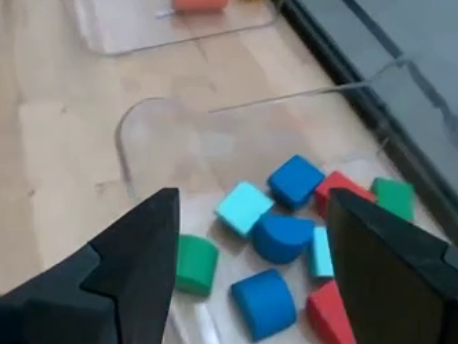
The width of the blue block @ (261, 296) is 3.2 cm.
